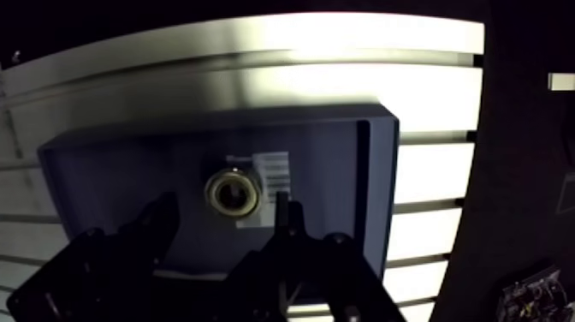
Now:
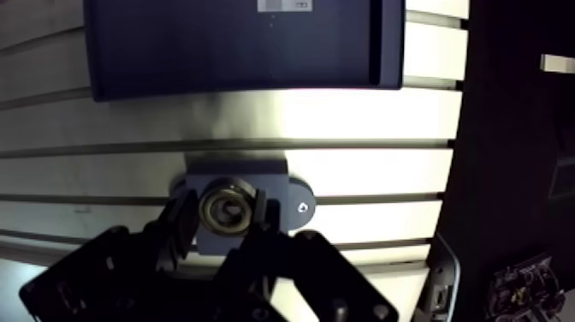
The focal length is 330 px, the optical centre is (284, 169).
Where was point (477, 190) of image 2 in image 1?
[484, 213]
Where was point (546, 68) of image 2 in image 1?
[553, 88]
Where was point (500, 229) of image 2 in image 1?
[507, 248]
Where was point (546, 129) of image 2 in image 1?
[553, 148]
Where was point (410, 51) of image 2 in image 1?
[396, 239]
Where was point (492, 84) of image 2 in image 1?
[498, 109]
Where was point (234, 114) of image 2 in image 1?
hidden
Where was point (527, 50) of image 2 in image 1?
[534, 70]
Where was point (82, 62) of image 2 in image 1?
hidden
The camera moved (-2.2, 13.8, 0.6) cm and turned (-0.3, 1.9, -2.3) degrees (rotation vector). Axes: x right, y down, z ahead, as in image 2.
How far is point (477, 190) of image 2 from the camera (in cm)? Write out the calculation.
In image 1: (484, 213)
Lens distortion: too large to triangulate
Depth ≈ 135.1 cm
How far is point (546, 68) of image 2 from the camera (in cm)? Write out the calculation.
In image 1: (553, 88)
Lens distortion: too large to triangulate
Depth ≈ 109.2 cm
